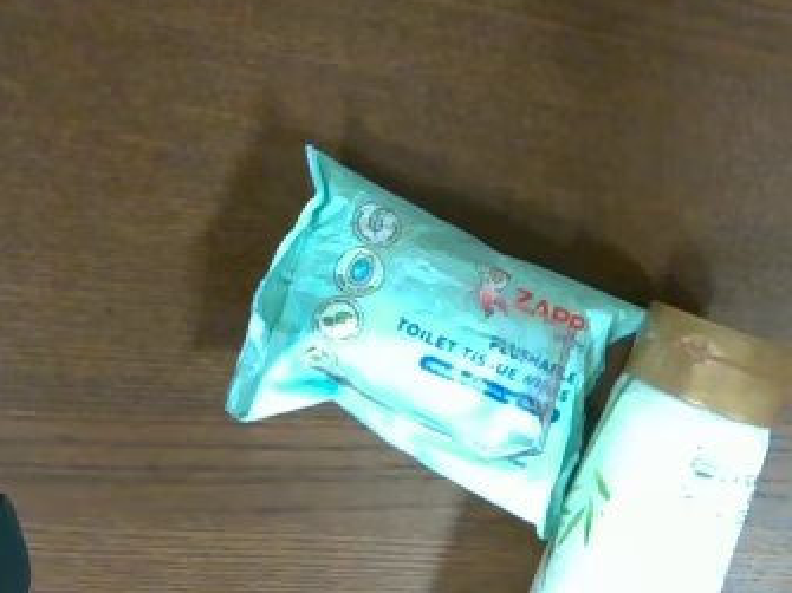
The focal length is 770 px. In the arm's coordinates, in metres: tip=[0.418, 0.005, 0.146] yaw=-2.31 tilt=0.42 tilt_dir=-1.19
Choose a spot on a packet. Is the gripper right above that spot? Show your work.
Packet: at (417, 329)
Going straight down, the gripper lands at: (326, 350)
Error right in the image ≈ 0.026 m
Error up in the image ≈ 0.005 m
Image right, in the arm's axes = (cos(yaw), sin(yaw)) = (cos(-2.31), sin(-2.31)) = (-0.674, -0.739)
Image up, in the arm's axes = (-sin(yaw), cos(yaw)) = (0.739, -0.674)
Move = error right × image right + error up × image up = 0.026 × (-0.674, -0.739) + 0.005 × (0.739, -0.674) = (-0.014, -0.023) m
Goal = tip + move = (0.418, 0.005) + (-0.014, -0.023) = (0.404, -0.018) m
Length of the move = √((-0.014)² + (-0.023)²) = 0.027 m
Lined up (within 0.02 m)? 0.027 ≥ 0.02, so no
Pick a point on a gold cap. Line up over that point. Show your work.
Gold cap: at (731, 372)
Going straight down, the gripper lands at: (326, 350)
Error right in the image ≈ 0.121 m
Error up in the image ≈ -0.008 m
Image right, in the arm's axes = (cos(yaw), sin(yaw)) = (cos(-2.31), sin(-2.31)) = (-0.674, -0.739)
Image up, in the arm's axes = (-sin(yaw), cos(yaw)) = (0.739, -0.674)
Move = error right × image right + error up × image up = 0.121 × (-0.674, -0.739) + (-0.008) × (0.739, -0.674) = (-0.087, -0.084) m
Goal = tip + move = (0.418, 0.005) + (-0.087, -0.084) = (0.331, -0.079) m
Length of the move = √((-0.087)² + (-0.084)²) = 0.121 m
Lined up before moving (within 0.02 m)? 0.121 ≥ 0.02, so no
